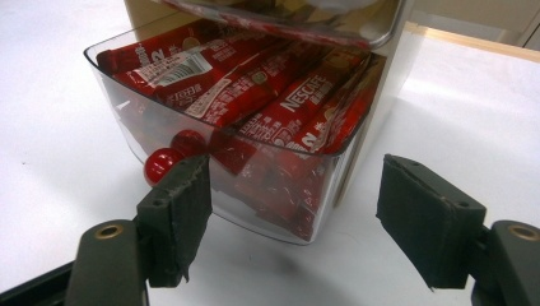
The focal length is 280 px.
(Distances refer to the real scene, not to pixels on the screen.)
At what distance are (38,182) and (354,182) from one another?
19.9 cm

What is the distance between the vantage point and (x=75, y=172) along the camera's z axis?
179 mm

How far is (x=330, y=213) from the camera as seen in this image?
16.1cm

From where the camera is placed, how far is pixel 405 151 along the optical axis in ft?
0.648

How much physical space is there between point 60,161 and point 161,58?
10.7cm

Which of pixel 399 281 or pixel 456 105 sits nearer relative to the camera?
pixel 399 281

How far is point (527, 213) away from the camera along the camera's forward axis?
164 mm

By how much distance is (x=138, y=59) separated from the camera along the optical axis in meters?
0.134

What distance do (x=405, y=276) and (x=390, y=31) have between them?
0.118 metres

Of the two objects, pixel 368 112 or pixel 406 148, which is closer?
pixel 368 112

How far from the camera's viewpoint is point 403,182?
83 mm

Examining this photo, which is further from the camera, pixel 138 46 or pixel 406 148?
pixel 406 148

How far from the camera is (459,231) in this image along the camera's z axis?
0.215ft

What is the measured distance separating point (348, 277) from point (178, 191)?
4.10 inches

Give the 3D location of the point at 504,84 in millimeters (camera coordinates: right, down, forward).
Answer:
(226, -65, 264)

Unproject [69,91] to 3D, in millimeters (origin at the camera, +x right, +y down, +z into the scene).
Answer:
(-176, -54, 241)

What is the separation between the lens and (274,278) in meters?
0.135
